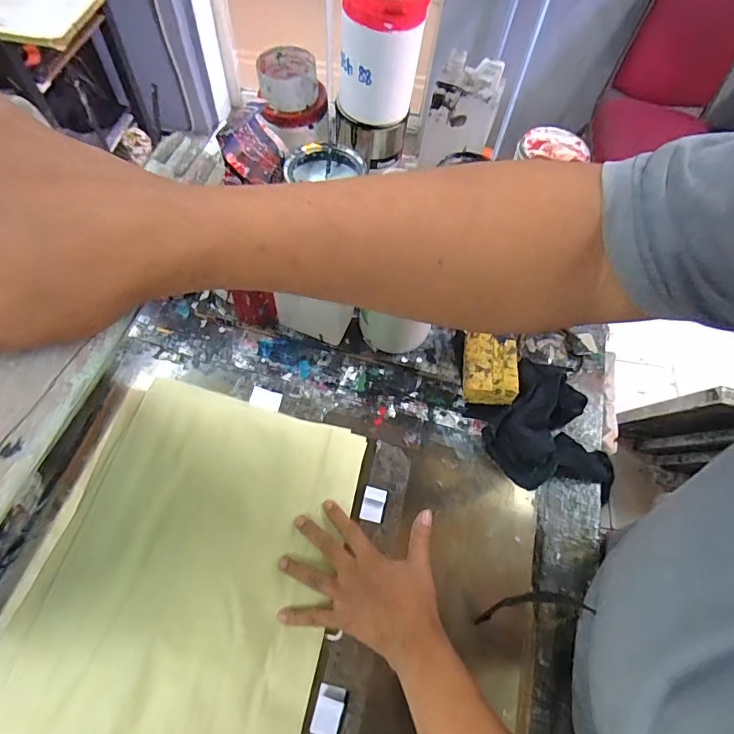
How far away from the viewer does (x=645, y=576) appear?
30.8cm

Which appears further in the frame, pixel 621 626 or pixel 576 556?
pixel 576 556

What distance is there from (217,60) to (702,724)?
2401 mm

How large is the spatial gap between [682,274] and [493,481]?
16.52 inches

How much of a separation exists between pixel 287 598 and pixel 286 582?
0.65 inches

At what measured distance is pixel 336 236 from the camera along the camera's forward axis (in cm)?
20.5

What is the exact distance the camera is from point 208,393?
0.602 metres

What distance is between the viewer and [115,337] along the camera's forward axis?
21.1 cm

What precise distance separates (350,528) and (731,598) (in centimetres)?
37.4

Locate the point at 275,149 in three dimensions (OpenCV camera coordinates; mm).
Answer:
(-126, -300, 625)

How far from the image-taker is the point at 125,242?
0.579ft

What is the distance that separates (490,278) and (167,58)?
7.004ft

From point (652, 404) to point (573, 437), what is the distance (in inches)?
31.10

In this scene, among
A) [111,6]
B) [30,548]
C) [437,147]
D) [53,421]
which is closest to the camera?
[53,421]

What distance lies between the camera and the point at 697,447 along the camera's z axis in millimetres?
1237

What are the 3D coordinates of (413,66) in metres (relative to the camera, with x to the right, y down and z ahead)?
(0.060, -0.387, 0.585)

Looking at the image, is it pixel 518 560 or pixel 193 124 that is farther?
pixel 193 124

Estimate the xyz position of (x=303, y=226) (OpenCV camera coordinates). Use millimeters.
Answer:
(-28, -62, 200)

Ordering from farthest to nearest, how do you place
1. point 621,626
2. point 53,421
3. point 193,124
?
1. point 193,124
2. point 621,626
3. point 53,421

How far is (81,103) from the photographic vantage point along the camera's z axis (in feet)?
4.968

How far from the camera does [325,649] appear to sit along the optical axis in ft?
1.616

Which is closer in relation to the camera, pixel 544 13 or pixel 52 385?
pixel 52 385

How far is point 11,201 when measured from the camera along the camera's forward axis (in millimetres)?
161
